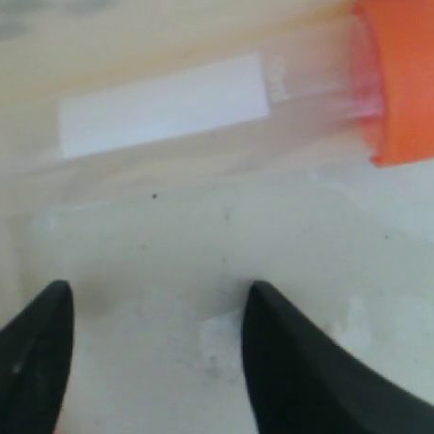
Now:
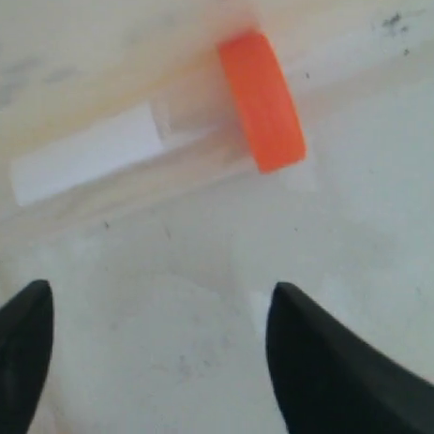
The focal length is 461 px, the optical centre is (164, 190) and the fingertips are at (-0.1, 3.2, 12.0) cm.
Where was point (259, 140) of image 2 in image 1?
[403, 120]
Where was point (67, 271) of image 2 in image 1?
[97, 244]
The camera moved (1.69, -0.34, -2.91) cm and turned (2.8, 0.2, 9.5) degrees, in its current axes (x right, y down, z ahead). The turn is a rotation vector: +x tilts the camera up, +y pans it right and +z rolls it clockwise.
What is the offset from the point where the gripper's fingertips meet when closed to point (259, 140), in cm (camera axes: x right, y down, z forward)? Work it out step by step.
Match in image 1: (403, 120)
Lens distortion: small
With the camera's turn undone = (403, 120) rotated by (-2.8, -0.2, -9.5) degrees = (386, 105)
Parallax in x = 386 − 259 = 127 px
Pixels from centre = 386 − 164 = 222 px
Depth = (focal length × move right − pixels from centre × move ahead) / parallax = (461 × 1.69 − 222 × (-2.91)) / 127 = (779.09 − (-646.02)) / 127 = 1425.11 / 127 = 11.2 cm
Right of the camera = (x − centre x) × depth / focal length = (259 − 164) × 11.2 / 461 = 2.3 cm
Down from the camera = (y − centre y) × depth / focal length = (140 − 190) × 11.2 / 461 = -1.2 cm
From the fingertips = (right, down, depth) − fingertips = (2.3, -1.2, 11.2) − (-0.1, 3.2, 12.0) = (2.4, -4.4, -0.8) cm
Would closing now pinch that exact spot? no
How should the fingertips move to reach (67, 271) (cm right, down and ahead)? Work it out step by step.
Match in image 1: (97, 244)
Lens distortion: small
With the camera's turn undone = (97, 244) rotated by (-2.8, -0.2, -9.5) degrees = (107, 277)
Parallax in x = 107 − 67 = 40 px
Pixels from centre = 107 − 164 = -57 px
Depth = (focal length × move right − pixels from centre × move ahead) / parallax = (461 × 1.69 − (-57) × (-2.91)) / 40 = (779.09 − 165.87) / 40 = 613.22 / 40 = 15.3 cm
Right of the camera = (x − centre x) × depth / focal length = (67 − 164) × 15.3 / 461 = -3.2 cm
Down from the camera = (y − centre y) × depth / focal length = (271 − 190) × 15.3 / 461 = 2.7 cm
From the fingertips = (right, down, depth) − fingertips = (-3.2, 2.7, 15.3) − (-0.1, 3.2, 12.0) = (-3.1, -0.5, 3.3) cm
Would closing now pinch that exact spot? no
